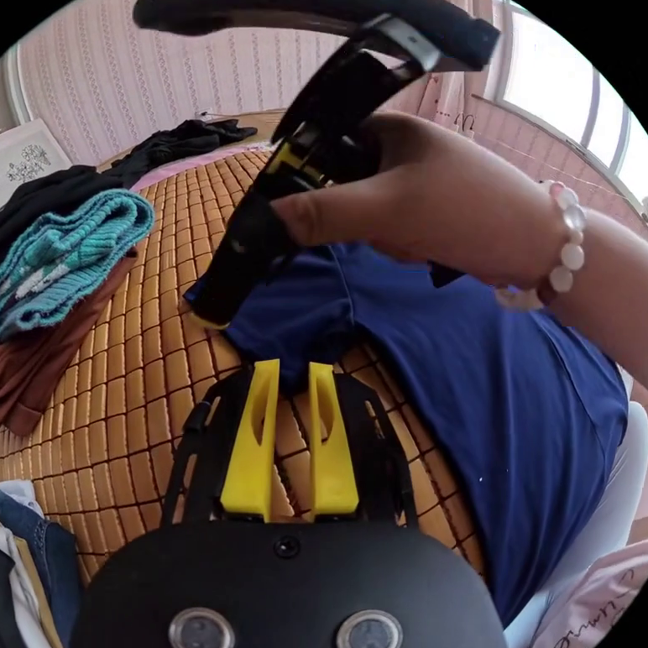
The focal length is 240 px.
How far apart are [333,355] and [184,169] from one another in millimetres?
736

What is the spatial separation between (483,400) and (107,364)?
16.76 inches

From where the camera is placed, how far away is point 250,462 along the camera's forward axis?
6.4 centimetres

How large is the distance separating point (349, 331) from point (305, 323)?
45 millimetres

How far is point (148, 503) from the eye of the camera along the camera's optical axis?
13.0 cm

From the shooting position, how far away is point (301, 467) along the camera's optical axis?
165 millimetres

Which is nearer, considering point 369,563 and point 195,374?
point 369,563

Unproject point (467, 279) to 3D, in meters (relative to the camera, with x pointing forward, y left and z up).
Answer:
(0.297, -0.198, 0.066)

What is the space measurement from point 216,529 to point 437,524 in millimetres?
203

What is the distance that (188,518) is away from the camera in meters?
0.04

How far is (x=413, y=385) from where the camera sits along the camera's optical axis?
0.21 metres

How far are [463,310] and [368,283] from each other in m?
0.12

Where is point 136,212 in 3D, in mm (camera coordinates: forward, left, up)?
(233, 238, 158)

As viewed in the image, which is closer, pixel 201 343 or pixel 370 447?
pixel 370 447

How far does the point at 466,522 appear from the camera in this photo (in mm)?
141

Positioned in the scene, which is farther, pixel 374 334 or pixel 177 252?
pixel 177 252

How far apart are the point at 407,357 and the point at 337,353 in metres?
0.07

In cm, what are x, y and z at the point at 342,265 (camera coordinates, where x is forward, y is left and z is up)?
(29.1, -2.4, 7.2)

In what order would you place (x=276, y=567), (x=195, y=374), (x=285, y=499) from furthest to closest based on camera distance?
(x=195, y=374)
(x=285, y=499)
(x=276, y=567)

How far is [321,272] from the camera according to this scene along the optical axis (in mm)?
286

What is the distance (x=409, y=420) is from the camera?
0.19 meters

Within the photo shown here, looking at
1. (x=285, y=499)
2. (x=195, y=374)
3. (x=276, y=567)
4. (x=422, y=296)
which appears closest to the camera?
(x=276, y=567)

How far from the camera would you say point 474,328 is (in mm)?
247
